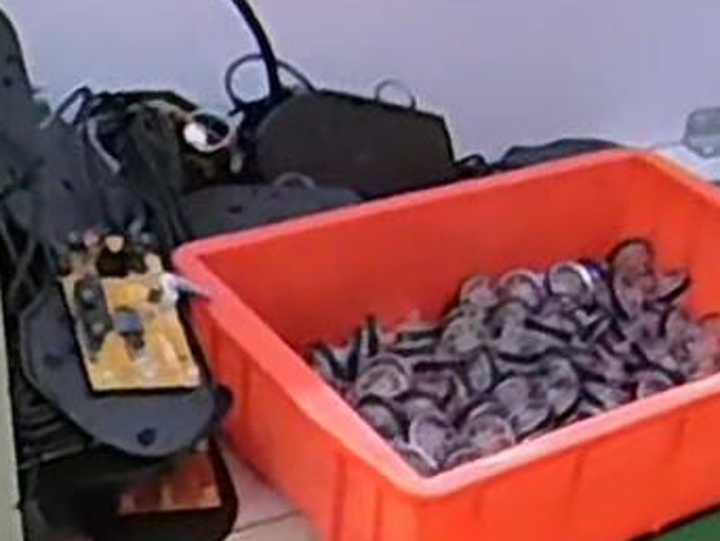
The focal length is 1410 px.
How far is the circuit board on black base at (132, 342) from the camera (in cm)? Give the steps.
Edges: (147, 255), (147, 459)
True size ≈ 8.4 cm
Size in the image = 459 - 255 = 204 px
Distance from the camera = focal length · true size / size in the image = 1410 · 8.4 / 204 = 58.1 cm
